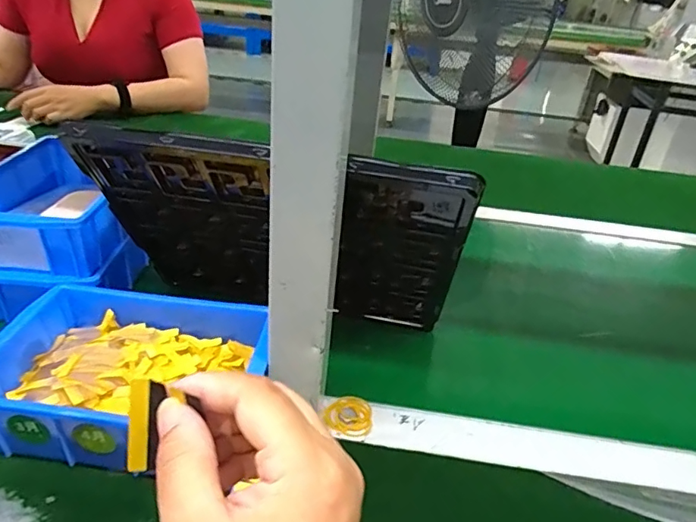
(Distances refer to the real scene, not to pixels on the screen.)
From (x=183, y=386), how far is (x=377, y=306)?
13.46 inches

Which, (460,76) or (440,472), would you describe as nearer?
(440,472)

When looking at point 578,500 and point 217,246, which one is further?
point 217,246

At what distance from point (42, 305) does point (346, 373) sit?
0.263m

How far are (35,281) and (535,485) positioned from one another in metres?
0.451

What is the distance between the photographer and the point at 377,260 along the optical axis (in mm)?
445

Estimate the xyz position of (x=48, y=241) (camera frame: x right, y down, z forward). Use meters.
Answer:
(-0.254, -0.016, 0.433)

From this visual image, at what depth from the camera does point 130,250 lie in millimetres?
533

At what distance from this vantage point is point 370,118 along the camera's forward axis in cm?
72.7

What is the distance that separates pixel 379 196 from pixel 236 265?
0.636 ft

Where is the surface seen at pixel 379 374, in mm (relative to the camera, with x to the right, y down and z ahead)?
(30, 110, 493)

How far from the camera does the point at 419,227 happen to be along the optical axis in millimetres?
384

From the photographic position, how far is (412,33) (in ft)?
4.156

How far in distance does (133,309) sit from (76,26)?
92.7 cm

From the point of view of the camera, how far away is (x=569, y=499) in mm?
373

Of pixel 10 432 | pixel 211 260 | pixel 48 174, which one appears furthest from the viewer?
pixel 48 174

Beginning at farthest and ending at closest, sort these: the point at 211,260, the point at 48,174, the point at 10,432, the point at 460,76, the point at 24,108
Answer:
the point at 460,76 → the point at 24,108 → the point at 48,174 → the point at 211,260 → the point at 10,432

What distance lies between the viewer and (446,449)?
40.3cm

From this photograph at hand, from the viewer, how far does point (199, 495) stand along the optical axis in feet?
0.541

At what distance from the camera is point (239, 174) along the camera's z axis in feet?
1.187

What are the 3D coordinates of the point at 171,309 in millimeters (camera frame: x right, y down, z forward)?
(-151, 41, 436)
